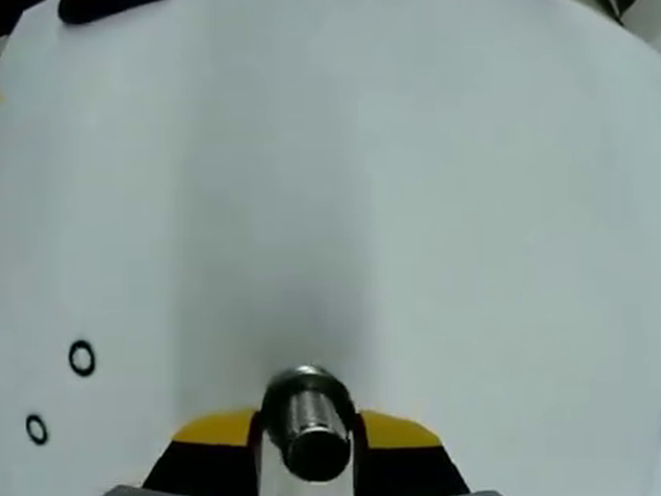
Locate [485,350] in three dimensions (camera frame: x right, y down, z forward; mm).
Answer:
(77, 49, 152)

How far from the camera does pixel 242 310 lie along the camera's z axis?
14.5 cm

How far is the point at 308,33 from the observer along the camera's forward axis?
0.607 ft

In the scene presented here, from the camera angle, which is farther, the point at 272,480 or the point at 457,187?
the point at 457,187

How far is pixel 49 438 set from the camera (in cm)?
11.7

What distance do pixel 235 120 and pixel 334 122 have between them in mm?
51

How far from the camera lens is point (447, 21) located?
20.2 centimetres

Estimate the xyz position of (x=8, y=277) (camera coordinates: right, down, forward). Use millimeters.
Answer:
(-184, 15, 133)

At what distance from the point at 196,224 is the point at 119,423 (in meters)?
0.11

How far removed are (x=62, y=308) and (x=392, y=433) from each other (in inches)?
6.44

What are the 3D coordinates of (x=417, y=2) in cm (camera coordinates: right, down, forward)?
(7.0, -18.3, 20.3)

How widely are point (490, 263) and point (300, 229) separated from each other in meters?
0.10

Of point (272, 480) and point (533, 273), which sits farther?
point (533, 273)

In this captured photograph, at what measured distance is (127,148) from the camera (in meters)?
0.16

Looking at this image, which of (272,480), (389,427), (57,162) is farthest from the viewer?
(57,162)

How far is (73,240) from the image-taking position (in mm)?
143

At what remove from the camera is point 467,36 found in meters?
0.20

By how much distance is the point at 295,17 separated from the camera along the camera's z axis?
0.616ft

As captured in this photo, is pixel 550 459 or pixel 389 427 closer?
pixel 389 427

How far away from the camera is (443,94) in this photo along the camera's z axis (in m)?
0.18

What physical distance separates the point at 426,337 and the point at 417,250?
0.04 metres

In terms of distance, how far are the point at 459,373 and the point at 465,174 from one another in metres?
0.10

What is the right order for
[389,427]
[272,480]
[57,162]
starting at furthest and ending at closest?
[57,162] > [272,480] > [389,427]
